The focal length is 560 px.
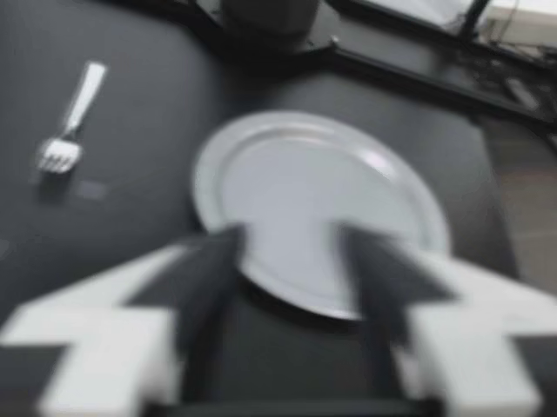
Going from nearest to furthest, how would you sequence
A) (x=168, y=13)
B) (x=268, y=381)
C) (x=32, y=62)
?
(x=268, y=381) → (x=32, y=62) → (x=168, y=13)

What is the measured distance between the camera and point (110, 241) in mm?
460

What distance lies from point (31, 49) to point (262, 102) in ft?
0.83

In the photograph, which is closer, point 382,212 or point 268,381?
point 268,381

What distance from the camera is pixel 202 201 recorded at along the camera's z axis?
503 millimetres

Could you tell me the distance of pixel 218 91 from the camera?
2.091ft

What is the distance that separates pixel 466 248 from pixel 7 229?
436 mm

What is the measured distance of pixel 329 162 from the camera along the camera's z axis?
0.61 m

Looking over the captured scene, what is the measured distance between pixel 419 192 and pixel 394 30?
0.38 metres

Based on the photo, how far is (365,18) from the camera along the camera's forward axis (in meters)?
0.88

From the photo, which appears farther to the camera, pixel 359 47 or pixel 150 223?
pixel 359 47

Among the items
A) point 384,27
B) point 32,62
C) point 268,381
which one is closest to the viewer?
point 268,381

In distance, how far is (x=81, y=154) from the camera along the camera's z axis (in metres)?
0.51

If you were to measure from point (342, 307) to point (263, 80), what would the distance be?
0.33 m

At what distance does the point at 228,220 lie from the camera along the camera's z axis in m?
0.51

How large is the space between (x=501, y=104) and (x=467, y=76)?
0.08m

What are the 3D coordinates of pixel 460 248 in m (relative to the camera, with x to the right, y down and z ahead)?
(0.174, 0.045, 0.586)

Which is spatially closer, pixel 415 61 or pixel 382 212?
pixel 382 212

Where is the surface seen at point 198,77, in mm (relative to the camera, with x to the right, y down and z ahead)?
(-113, -149, 645)

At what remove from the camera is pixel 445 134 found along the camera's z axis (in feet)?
2.38

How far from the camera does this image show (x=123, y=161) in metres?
0.52

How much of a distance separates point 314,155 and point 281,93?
11.1cm

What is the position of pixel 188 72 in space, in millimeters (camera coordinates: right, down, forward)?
(-125, -155, 646)
